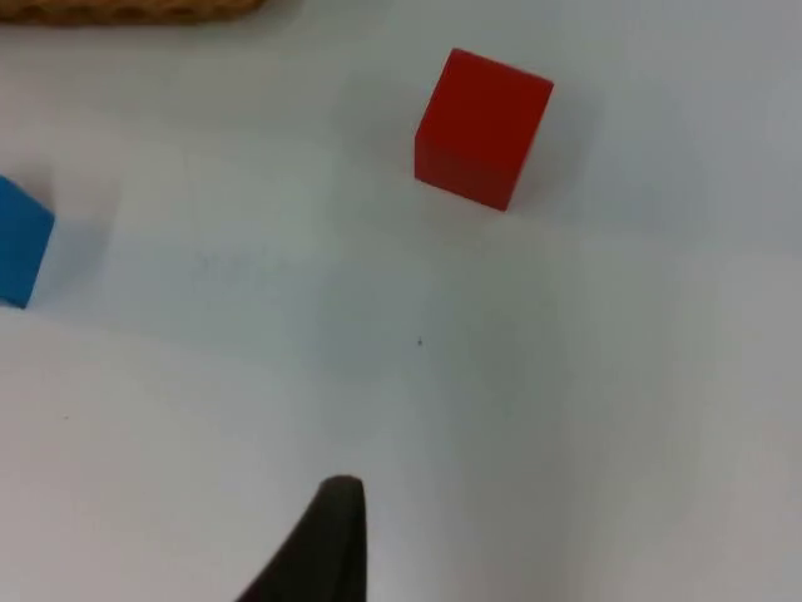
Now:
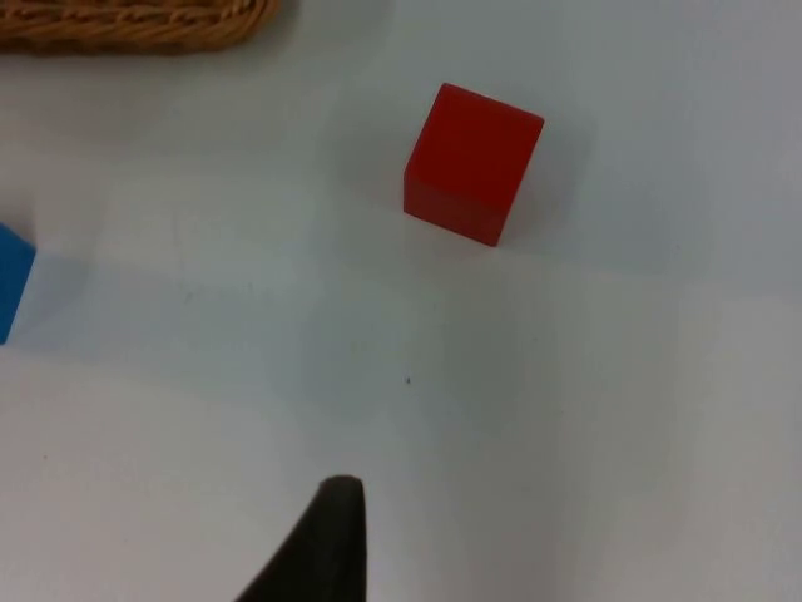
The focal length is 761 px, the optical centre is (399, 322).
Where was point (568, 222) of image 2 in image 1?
[577, 187]
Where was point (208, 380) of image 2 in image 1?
[224, 344]
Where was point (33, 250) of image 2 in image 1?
[51, 216]
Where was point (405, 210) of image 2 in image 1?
[415, 175]
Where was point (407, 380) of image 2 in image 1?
[419, 343]
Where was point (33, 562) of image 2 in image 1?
[56, 520]
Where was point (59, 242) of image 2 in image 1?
[76, 210]
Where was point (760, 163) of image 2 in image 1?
[768, 127]
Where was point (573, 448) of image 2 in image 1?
[582, 408]
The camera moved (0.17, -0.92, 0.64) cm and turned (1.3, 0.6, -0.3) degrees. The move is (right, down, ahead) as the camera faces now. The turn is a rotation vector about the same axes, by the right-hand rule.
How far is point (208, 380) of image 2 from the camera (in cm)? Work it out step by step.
Same point in image 1: (224, 344)
Lens distortion: small
Corrected for the turn = (224, 344) rotated by (-1.3, -0.6, 0.3) degrees = (215, 360)
Disparity in y = 360 - 380 = -20 px
Pixels from centre = 360 - 322 = 38 px
Depth = (focal length · move down - pixels from centre · move ahead) / disparity = (761 · (-0.92) - 38 · 0.64) / (-20) = (-700.12 - 24.32) / (-20) = -724.44 / (-20) = 36.2 cm
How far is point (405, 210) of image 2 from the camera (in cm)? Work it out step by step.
Same point in image 1: (415, 175)
Lens distortion: small
Corrected for the turn = (415, 175) rotated by (-1.3, -0.6, 0.3) degrees = (408, 193)
Disparity in y = 193 - 210 = -17 px
Pixels from centre = 193 - 322 = -129 px
Depth = (focal length · move down - pixels from centre · move ahead) / disparity = (761 · (-0.92) - (-129) · 0.64) / (-17) = (-700.12 - (-82.56)) / (-17) = -617.56 / (-17) = 36.3 cm
